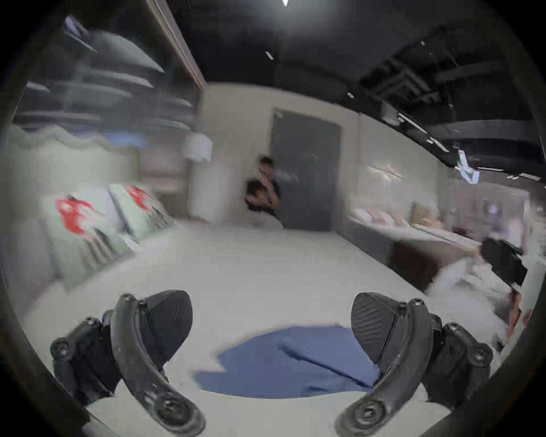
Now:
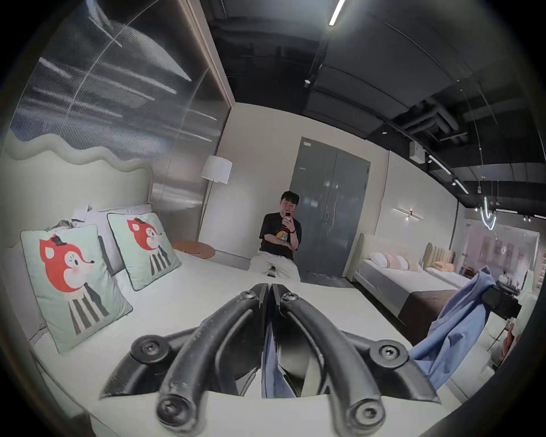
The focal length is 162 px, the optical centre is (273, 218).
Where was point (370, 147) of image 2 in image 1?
[340, 111]
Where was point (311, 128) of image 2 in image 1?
[281, 99]
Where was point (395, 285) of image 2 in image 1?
[378, 234]
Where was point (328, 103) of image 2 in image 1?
[294, 75]
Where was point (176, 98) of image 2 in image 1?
[152, 90]
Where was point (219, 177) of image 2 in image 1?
[201, 153]
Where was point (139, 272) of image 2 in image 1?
[139, 226]
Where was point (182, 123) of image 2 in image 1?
[161, 110]
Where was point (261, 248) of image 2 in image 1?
[245, 211]
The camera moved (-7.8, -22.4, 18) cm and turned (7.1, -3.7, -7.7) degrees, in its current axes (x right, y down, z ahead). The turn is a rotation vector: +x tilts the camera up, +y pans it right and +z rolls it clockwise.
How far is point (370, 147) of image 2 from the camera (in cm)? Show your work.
Match in image 1: (340, 111)
Lens distortion: too large to triangulate
Depth by eye ≈ 265.1 cm
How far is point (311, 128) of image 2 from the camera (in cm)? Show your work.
Match in image 1: (281, 99)
Lens distortion: too large to triangulate
Depth by eye ≈ 258.6 cm
